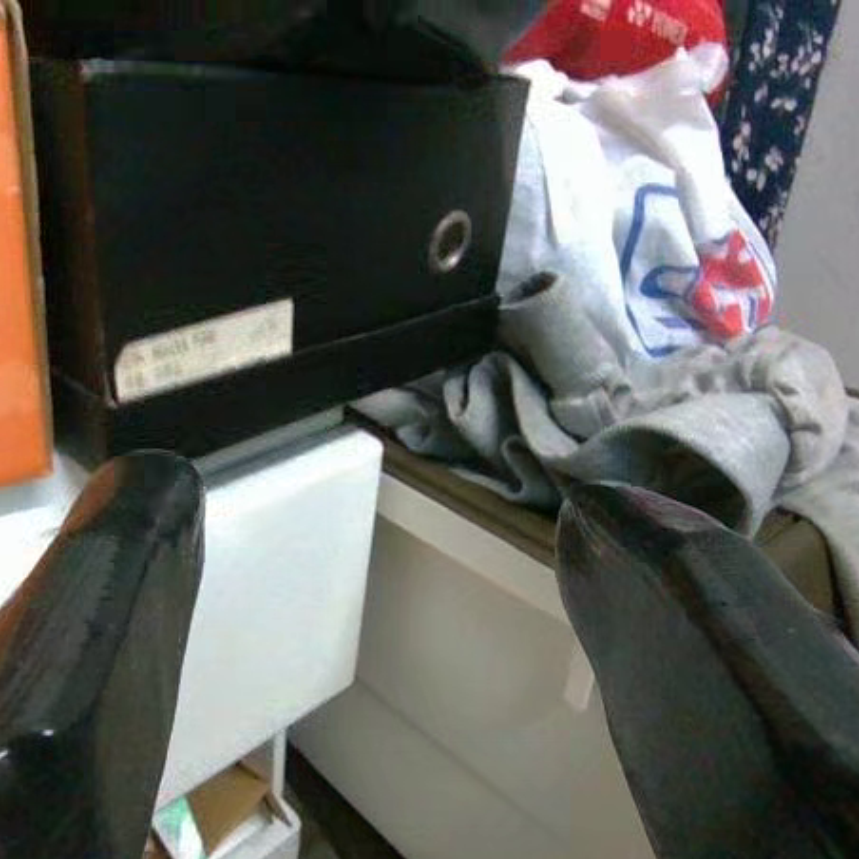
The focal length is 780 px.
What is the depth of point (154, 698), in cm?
7.5
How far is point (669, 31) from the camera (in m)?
0.524
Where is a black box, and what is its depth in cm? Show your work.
Position in the image: (329, 209)
Opposite edges: (279, 75), (279, 424)
Apparent size = 424 - 75 = 349 px
Real size ~ 12.0 cm
Depth = focal length * real size / apparent size = 780 * 12.0 / 349 = 26.8 cm
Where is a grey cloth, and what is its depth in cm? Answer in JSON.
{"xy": [742, 428], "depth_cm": 30.8}
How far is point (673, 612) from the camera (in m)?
0.073
